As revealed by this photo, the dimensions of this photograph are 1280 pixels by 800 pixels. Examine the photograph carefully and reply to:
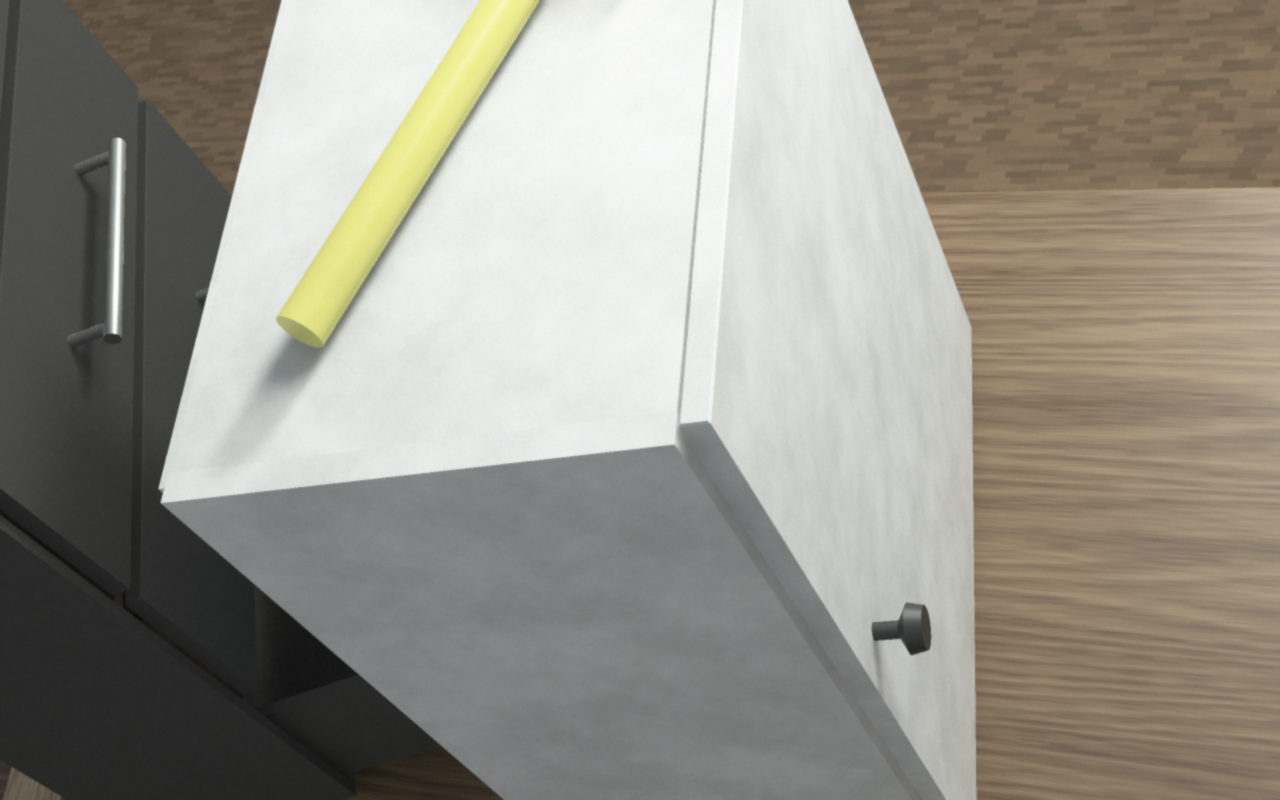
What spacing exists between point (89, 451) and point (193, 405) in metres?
0.29

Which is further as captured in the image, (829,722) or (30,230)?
(30,230)

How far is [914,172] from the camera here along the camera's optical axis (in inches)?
105.88

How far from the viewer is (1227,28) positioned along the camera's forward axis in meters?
2.63

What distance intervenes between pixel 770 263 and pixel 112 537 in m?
0.47

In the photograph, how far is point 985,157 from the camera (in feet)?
8.72

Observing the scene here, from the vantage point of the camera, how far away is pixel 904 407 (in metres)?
1.12

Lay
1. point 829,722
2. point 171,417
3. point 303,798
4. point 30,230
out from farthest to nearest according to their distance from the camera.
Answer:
1. point 303,798
2. point 171,417
3. point 30,230
4. point 829,722

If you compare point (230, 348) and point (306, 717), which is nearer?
point (230, 348)

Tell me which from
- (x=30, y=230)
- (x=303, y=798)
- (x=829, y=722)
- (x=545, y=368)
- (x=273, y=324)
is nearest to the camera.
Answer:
(x=545, y=368)

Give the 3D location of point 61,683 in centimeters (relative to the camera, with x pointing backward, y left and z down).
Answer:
(-117.0, 36.4, 17.8)

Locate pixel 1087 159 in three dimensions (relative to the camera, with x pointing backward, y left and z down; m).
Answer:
(-2.593, -0.624, -0.335)

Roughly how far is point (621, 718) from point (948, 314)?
43.0 cm

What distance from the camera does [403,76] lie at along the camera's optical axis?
93.7 cm

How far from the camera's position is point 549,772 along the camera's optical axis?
1.09 meters

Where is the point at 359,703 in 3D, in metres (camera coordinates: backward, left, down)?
(-1.278, 0.193, 0.209)

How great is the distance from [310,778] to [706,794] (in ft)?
1.16

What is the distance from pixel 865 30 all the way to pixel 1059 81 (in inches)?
13.27

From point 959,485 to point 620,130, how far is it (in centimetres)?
49.2

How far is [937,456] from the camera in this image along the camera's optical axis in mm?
1200

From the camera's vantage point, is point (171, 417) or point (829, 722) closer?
point (829, 722)

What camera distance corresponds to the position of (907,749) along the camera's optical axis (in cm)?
104.0

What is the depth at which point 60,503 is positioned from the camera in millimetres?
1075
